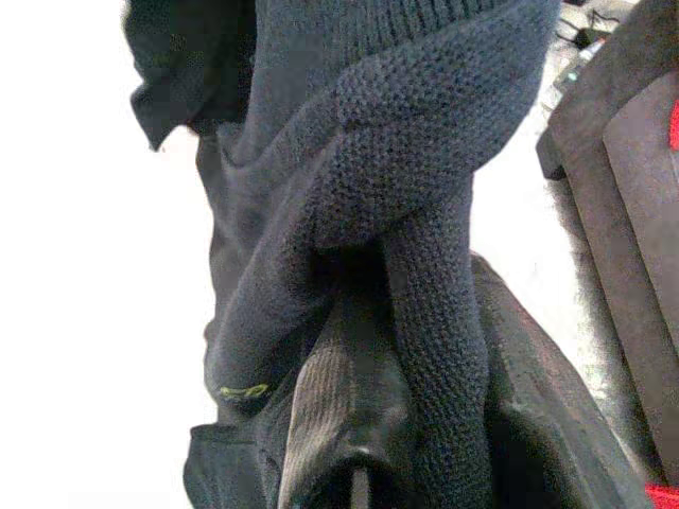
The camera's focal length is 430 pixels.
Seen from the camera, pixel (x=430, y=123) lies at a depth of 5.6 centimeters.
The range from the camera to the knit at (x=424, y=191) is 5.8 centimeters.
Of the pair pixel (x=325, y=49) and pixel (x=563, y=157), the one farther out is pixel (x=563, y=157).
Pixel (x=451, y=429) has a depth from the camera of 5.7 centimeters.
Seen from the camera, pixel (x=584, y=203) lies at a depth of 83.1 centimeters.
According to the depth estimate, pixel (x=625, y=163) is 74.5 centimeters from the camera.
